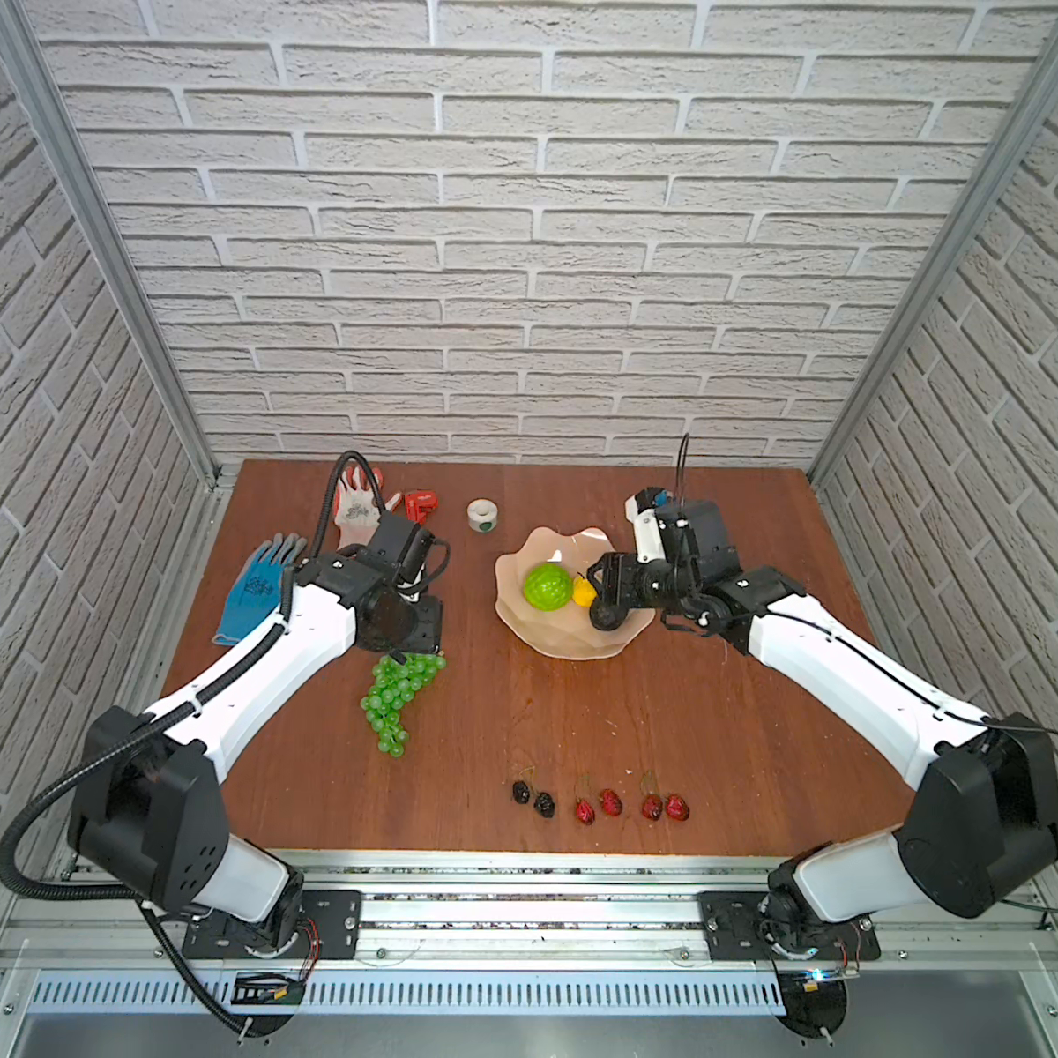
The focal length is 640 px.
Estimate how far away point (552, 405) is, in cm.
117.3
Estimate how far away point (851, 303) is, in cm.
102.3
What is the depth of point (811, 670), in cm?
54.7
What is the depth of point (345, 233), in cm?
92.9
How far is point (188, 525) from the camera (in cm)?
120.3
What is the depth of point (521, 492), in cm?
122.1
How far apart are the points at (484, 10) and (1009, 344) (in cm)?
77.3
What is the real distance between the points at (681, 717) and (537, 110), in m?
0.840
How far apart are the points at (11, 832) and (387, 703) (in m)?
0.527
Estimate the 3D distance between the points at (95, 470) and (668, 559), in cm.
79.5
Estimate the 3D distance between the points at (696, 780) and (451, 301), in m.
0.800
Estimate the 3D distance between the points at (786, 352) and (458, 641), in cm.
73.8
